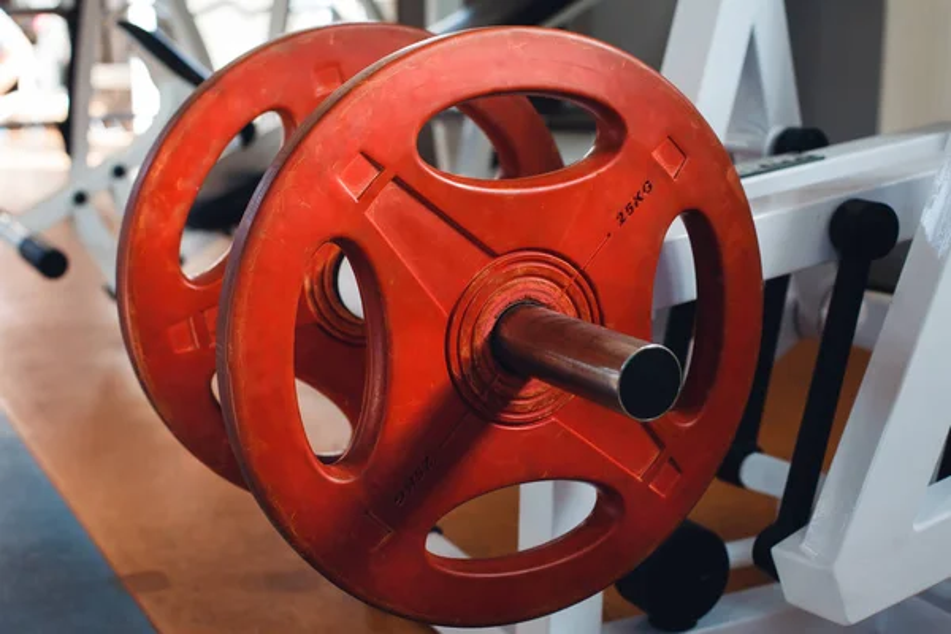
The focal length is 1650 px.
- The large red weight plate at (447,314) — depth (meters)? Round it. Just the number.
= 1.21
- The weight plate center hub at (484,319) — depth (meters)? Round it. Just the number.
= 1.22
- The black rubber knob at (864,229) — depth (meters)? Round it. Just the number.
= 1.46
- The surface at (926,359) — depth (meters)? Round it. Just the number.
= 1.38
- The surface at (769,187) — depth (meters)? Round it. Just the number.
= 1.56
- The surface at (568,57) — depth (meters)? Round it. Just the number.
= 1.20
